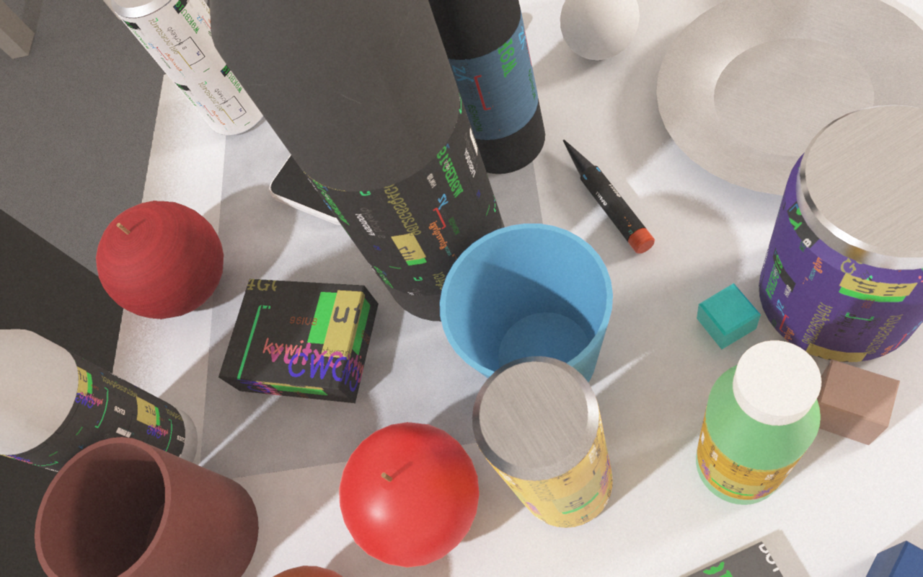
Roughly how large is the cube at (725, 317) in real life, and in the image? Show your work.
Physical size ~ 2.9 cm
Edge pixels: (707, 332), (748, 299)
Size in the image = sqrt((748 - 707)**2 + (332 - 299)**2) = 53 px
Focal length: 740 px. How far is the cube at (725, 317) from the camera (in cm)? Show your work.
Depth = focal length * physical size / size in the image = 740 * 2.9 / 53 = 40.5 cm
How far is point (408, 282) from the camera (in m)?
0.434
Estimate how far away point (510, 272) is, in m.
0.429
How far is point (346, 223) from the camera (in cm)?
39.0
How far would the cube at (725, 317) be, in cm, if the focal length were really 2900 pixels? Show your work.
Depth = focal length * physical size / size in the image = 2900 * 2.9 / 53 = 158.7 cm
